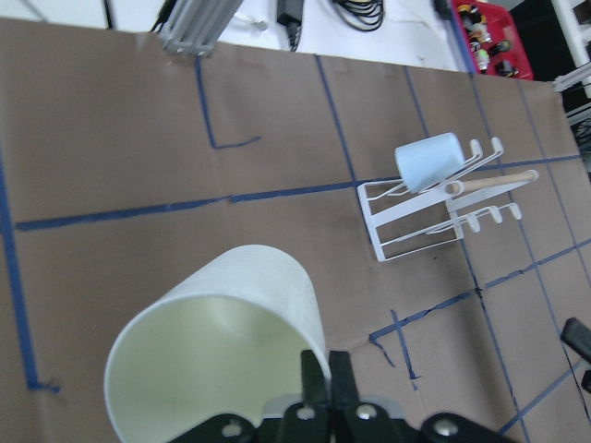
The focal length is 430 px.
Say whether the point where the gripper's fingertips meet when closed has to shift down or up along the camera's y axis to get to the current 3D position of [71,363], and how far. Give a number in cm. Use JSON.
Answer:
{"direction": "down", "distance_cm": 8.2}

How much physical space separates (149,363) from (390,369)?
1.787 ft

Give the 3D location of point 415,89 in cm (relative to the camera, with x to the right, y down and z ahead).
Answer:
(24.3, -27.6, 88.7)

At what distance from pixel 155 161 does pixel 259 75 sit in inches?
9.16

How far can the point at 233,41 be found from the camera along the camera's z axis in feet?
2.451

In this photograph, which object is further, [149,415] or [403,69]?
[403,69]

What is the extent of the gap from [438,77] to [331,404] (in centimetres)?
95.4

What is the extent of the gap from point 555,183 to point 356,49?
0.651m

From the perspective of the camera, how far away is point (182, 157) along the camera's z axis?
555mm

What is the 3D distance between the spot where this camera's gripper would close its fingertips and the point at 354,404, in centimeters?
4.2

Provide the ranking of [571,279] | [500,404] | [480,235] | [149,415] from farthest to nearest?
[571,279] > [480,235] > [500,404] > [149,415]

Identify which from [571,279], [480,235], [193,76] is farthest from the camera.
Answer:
[571,279]

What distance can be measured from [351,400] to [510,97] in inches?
47.10

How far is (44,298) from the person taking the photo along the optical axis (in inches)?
16.89

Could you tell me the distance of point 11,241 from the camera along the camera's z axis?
0.426 m

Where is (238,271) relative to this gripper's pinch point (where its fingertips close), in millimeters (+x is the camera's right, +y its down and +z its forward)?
(-36, -38, 8)

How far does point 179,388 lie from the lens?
180 millimetres

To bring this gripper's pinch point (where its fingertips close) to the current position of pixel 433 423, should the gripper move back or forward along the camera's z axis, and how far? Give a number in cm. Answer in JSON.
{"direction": "back", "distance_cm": 5.3}

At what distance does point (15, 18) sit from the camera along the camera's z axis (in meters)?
0.484

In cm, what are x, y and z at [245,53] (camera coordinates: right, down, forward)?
(-8.1, -26.1, 65.7)

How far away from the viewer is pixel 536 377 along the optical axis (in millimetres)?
854

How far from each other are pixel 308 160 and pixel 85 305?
1.245ft

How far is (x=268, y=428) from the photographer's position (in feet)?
0.375

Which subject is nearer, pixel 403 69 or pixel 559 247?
pixel 403 69

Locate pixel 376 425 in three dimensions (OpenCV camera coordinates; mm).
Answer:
(20, 51, 108)

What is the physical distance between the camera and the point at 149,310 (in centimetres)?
15.3

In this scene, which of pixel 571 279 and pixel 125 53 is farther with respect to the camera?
pixel 571 279
